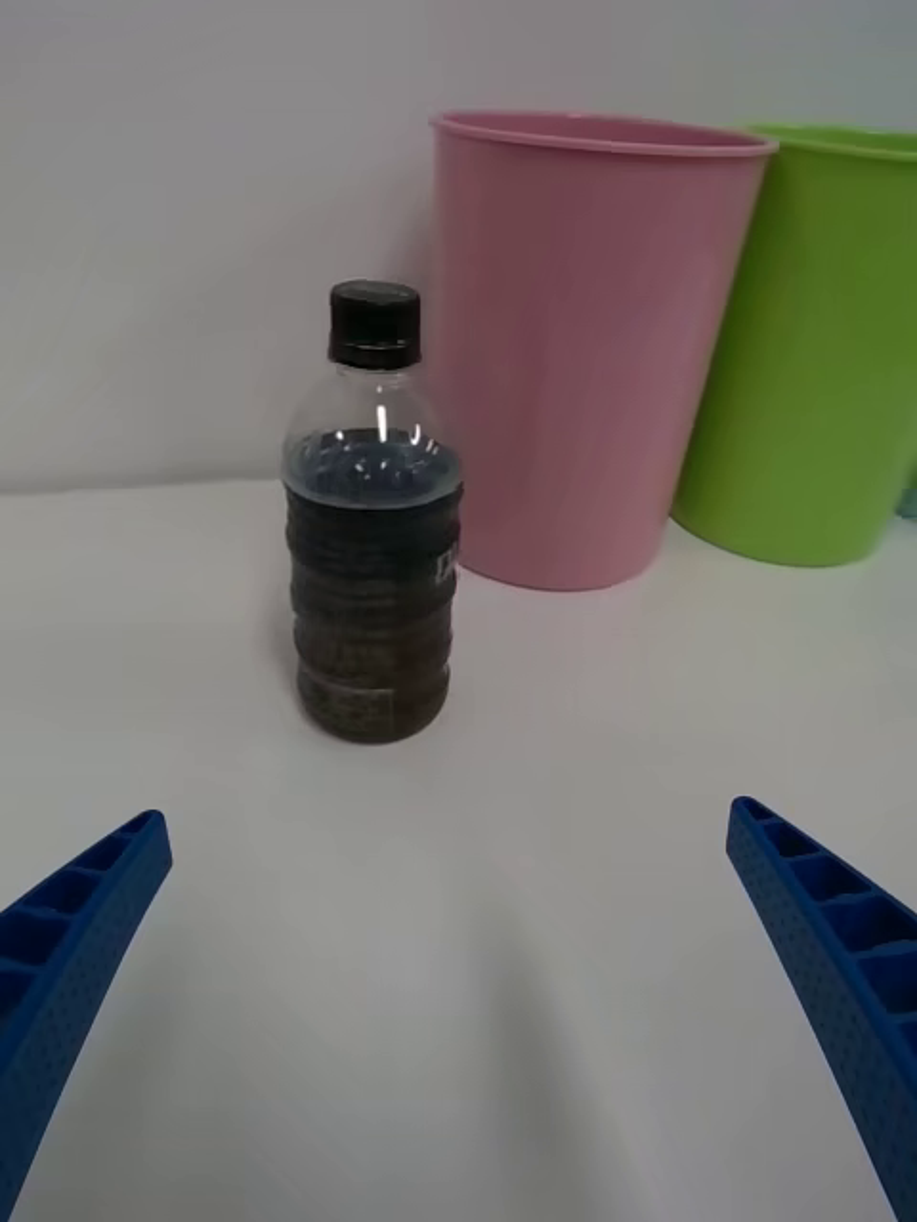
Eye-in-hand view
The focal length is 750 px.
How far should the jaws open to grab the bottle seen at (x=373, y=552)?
approx. 63 millimetres
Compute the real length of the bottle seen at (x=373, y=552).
approx. 181 millimetres
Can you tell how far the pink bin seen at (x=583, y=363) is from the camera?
approx. 351 millimetres
